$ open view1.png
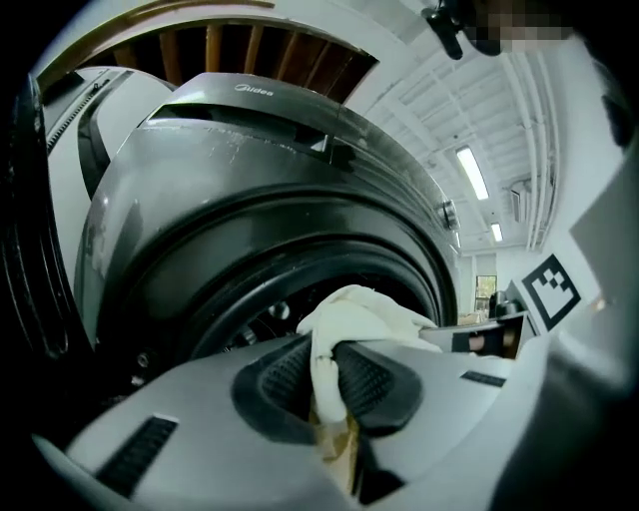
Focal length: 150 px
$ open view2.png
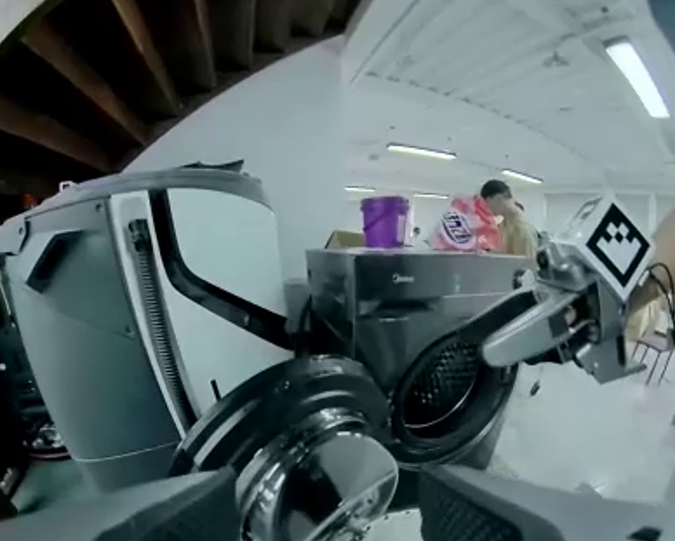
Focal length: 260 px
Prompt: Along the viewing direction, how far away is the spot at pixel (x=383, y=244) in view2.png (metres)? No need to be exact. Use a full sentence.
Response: From where the picture was taken, the spot at pixel (x=383, y=244) in view2.png is about 0.9 m away.

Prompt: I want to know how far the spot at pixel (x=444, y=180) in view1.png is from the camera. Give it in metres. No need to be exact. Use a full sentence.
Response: The distance from the camera to the spot at pixel (x=444, y=180) in view1.png is 1.8 m.

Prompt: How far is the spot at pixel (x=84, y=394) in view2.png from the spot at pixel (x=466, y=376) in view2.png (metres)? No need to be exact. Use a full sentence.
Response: The segment joining the spot at pixel (x=84, y=394) in view2.png and the spot at pixel (x=466, y=376) in view2.png has a length of 1.0 m.

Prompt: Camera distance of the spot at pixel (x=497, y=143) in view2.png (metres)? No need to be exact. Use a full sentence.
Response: Seen from the camera, the spot at pixel (x=497, y=143) in view2.png lies at a depth of 3.7 m.

